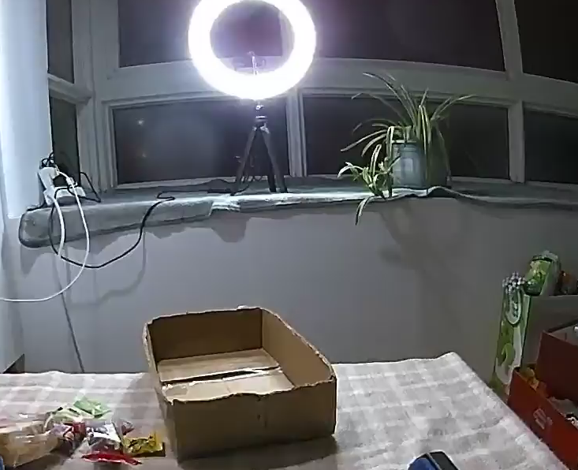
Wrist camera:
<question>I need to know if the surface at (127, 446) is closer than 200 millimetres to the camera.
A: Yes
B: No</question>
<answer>B</answer>
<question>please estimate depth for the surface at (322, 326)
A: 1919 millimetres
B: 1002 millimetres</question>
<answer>B</answer>
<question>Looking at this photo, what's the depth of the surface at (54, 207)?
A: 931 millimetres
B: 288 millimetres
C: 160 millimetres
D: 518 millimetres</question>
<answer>A</answer>
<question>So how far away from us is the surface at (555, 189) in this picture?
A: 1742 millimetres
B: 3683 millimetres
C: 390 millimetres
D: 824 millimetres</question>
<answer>A</answer>
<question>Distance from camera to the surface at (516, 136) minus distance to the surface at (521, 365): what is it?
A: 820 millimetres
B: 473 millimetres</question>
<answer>A</answer>
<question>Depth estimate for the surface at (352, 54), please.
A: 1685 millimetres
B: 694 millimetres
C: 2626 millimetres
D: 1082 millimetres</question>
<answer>A</answer>
